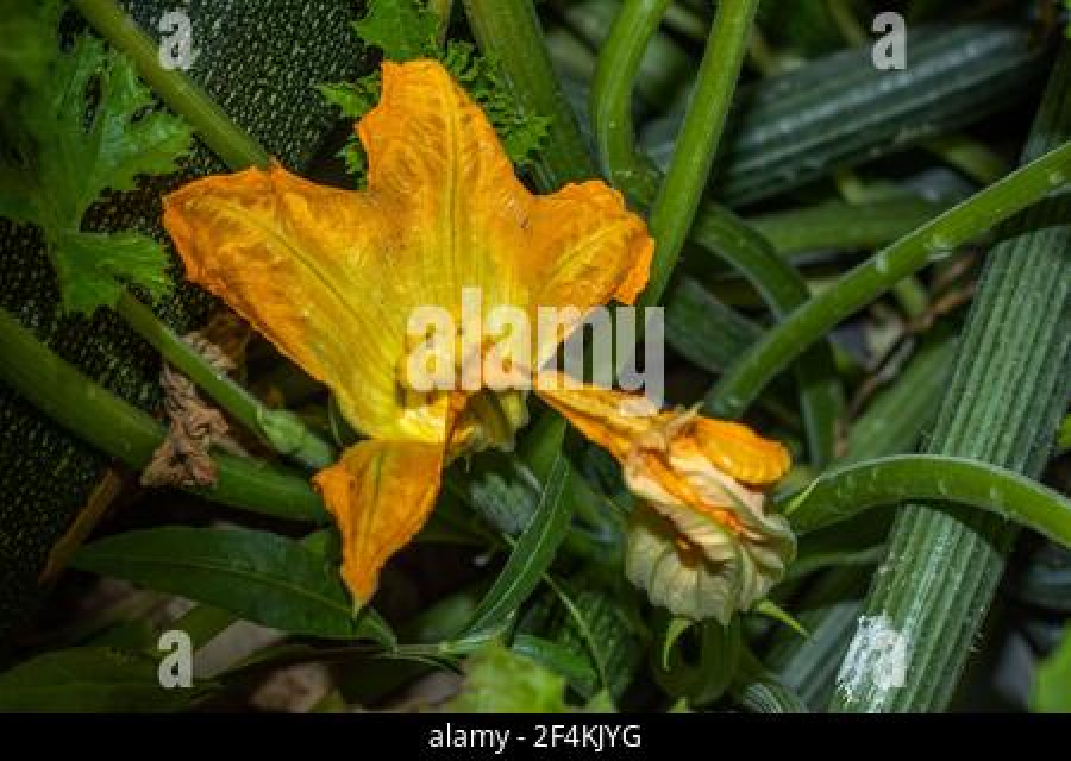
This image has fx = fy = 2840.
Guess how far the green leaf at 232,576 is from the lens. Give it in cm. 79.8
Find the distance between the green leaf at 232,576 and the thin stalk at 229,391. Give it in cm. 5.3
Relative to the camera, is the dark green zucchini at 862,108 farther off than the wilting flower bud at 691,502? Yes.
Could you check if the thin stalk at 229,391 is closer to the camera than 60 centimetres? No.
